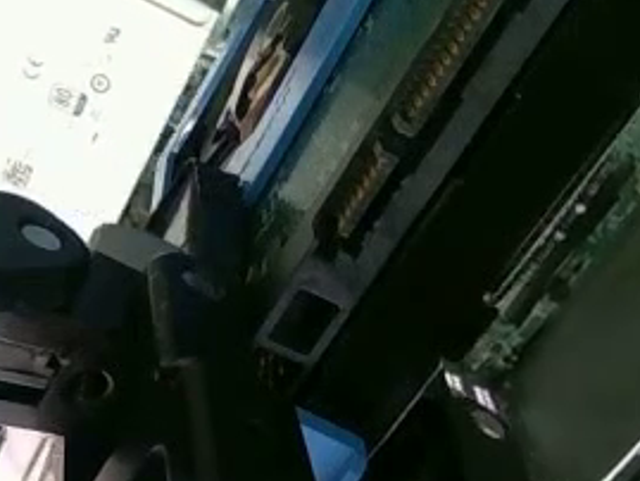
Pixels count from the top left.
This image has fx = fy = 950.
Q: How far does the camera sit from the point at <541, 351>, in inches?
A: Estimated at 21.0in.
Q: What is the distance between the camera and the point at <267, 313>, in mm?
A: 114mm, roughly.
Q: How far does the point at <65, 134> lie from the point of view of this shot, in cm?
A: 33.0cm.
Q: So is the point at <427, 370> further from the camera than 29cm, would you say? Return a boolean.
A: false
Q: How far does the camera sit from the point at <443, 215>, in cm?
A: Maybe 10.8cm.
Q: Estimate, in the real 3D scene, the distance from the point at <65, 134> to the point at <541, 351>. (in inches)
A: Estimated: 12.2in.
